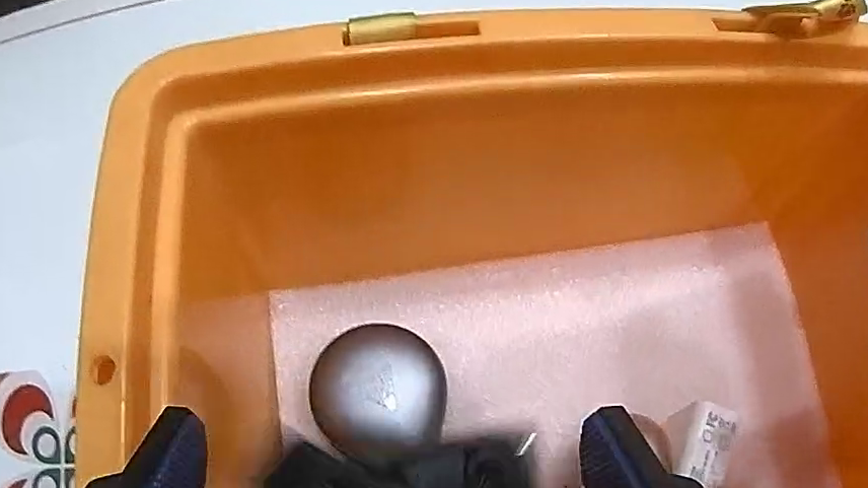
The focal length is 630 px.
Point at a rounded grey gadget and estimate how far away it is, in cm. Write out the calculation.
Position in the image: (378, 388)
Edges: (309, 400), (445, 377)
Apparent span = √((445 - 309)² + (400 - 377)²) = 138 px
True span ≈ 5.3 cm
Distance from the camera = focal length × true span / apparent span = 630 × 5.3 / 138 = 24.2 cm
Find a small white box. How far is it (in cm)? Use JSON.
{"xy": [706, 438], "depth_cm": 20.8}
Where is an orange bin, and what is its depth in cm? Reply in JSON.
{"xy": [158, 215], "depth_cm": 15.9}
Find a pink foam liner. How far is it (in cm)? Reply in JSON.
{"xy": [604, 317], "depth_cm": 27.0}
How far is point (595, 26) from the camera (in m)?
0.172
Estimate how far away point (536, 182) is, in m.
0.225
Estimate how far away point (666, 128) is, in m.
0.204
